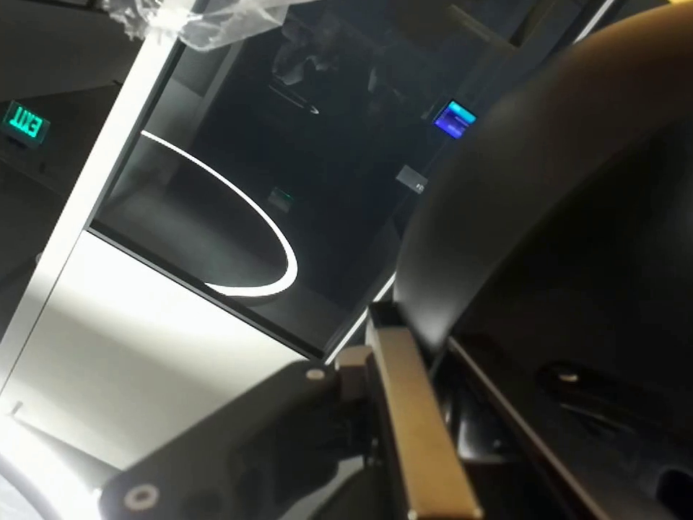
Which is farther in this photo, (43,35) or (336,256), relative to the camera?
(43,35)

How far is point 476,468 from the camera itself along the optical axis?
8.8cm

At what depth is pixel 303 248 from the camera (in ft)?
11.696

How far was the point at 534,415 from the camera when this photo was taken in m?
0.093

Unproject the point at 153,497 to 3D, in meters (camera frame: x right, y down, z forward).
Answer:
(-0.029, 0.036, 0.078)

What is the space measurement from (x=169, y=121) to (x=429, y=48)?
5.564 feet

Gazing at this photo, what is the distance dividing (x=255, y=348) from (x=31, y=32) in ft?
11.647

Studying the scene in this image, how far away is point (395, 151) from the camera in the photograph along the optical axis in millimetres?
3265

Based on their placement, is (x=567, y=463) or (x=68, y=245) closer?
(x=567, y=463)

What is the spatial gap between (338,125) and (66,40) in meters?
2.784

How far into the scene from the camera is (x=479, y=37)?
301.2cm

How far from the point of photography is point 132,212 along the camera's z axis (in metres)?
3.538

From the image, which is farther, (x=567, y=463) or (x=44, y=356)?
(x=44, y=356)

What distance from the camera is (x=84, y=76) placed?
4721 millimetres

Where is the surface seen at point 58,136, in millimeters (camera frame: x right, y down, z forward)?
(-2214, -955, 3928)

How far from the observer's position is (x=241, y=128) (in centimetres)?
336.5

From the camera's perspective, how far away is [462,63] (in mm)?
3062

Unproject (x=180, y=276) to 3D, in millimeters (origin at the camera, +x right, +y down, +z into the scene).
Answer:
(-743, 73, 2322)

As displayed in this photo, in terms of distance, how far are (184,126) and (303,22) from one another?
3.291 feet

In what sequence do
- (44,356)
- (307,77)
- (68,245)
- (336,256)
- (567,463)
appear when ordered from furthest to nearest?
(336,256), (307,77), (44,356), (68,245), (567,463)

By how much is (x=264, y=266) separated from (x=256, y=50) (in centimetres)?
138.4

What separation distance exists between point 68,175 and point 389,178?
8.295 ft

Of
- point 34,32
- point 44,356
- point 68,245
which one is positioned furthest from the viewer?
point 34,32
